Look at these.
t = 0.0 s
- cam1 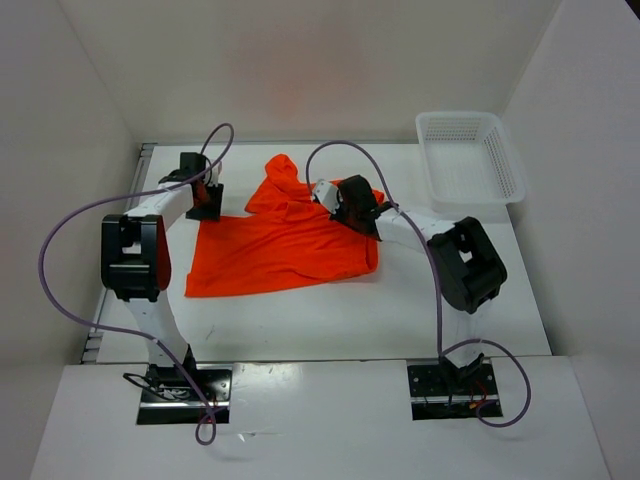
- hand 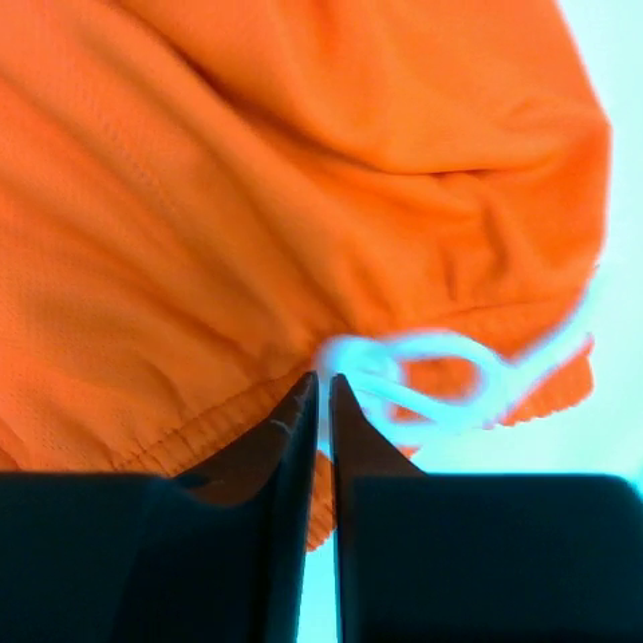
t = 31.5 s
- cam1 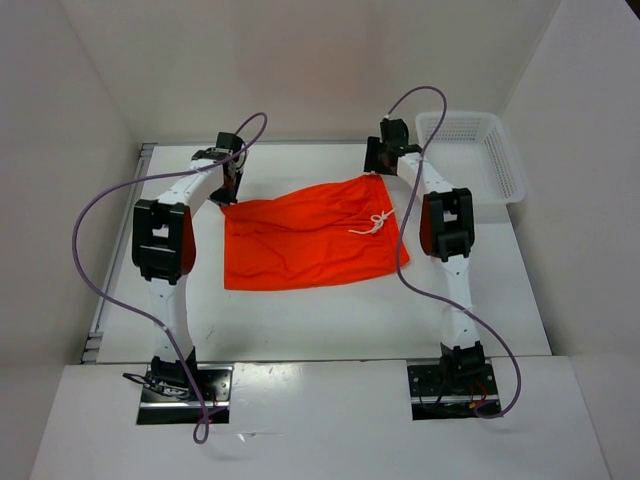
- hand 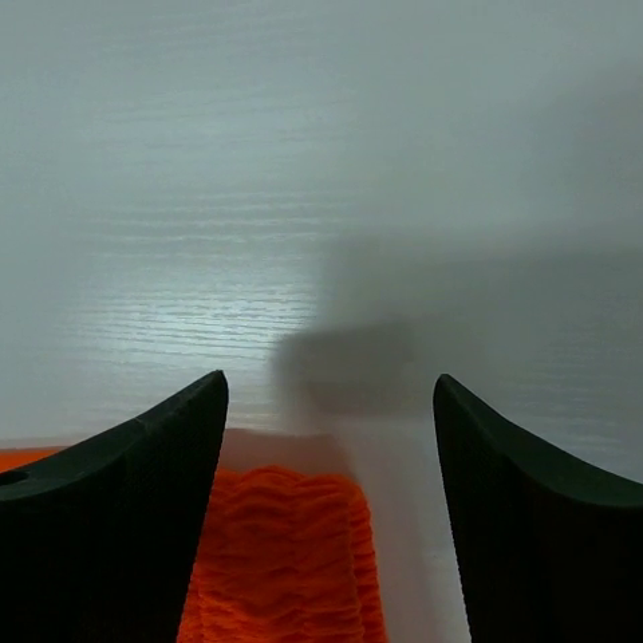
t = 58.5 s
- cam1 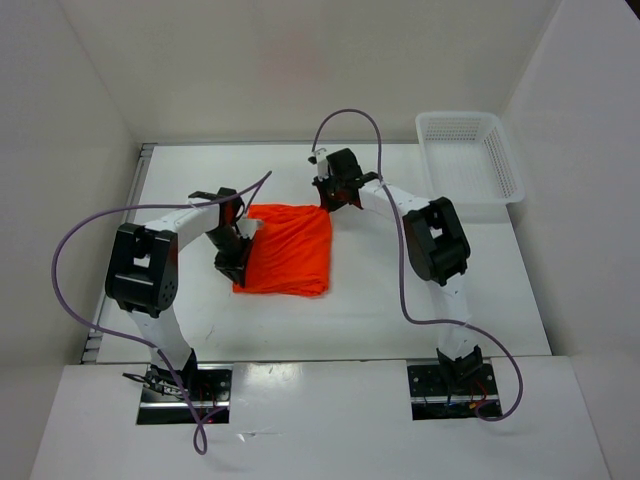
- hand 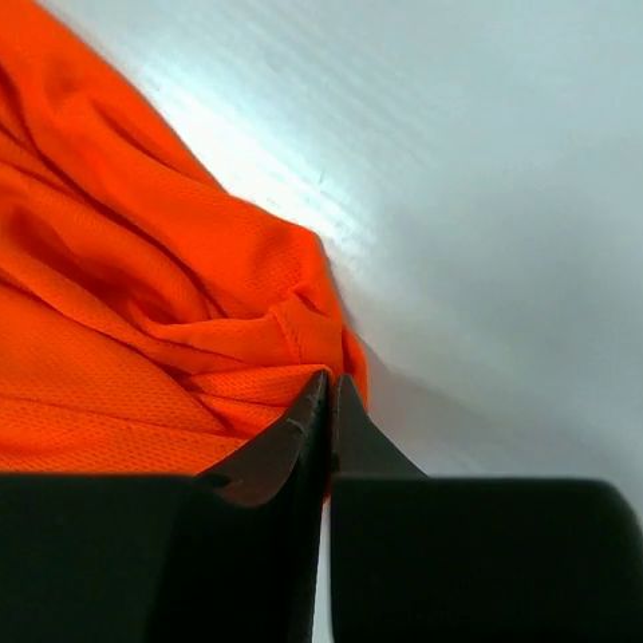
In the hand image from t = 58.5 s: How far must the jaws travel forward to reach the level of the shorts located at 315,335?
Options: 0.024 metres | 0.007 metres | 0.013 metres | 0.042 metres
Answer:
0.024 metres
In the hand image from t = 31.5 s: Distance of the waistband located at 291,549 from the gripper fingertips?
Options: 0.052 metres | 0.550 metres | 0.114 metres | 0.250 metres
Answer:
0.052 metres
